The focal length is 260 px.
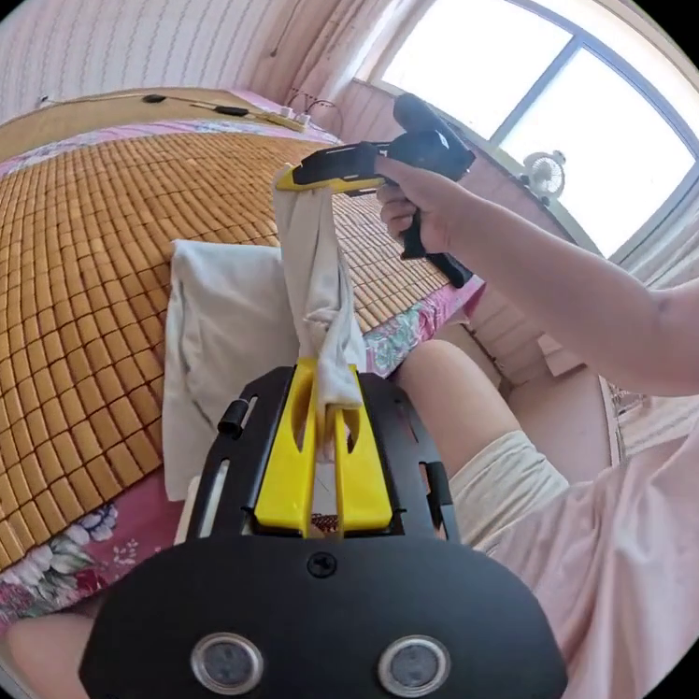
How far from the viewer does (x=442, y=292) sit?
0.630m

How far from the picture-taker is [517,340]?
1.612 metres

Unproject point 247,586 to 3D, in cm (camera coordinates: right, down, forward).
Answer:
(-2.0, 4.8, 3.7)

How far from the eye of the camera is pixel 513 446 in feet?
0.904

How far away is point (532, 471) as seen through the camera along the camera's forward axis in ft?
0.804

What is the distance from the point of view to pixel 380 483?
2.69 inches

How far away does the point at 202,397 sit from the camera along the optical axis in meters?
0.245

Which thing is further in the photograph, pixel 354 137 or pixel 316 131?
pixel 354 137

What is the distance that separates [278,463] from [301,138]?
4.215 feet

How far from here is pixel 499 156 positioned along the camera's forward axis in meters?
1.148

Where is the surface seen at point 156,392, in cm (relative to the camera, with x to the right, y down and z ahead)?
(-20.1, 4.3, 22.7)

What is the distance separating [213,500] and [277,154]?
944 millimetres

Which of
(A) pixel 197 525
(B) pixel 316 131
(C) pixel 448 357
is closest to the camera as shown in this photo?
(A) pixel 197 525

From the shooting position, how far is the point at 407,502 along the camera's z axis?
63 mm

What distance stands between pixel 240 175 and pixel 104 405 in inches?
23.59

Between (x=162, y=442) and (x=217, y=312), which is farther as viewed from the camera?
(x=217, y=312)

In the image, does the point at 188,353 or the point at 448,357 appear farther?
the point at 448,357

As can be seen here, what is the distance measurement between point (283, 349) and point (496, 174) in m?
1.638

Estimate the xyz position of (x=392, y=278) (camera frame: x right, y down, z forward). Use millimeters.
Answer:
(94, -151, 549)

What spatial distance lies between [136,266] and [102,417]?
21.8 centimetres

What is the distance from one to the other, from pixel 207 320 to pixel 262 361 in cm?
8.7

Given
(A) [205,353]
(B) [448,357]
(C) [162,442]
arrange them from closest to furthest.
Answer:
(C) [162,442] → (A) [205,353] → (B) [448,357]

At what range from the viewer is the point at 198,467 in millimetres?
212
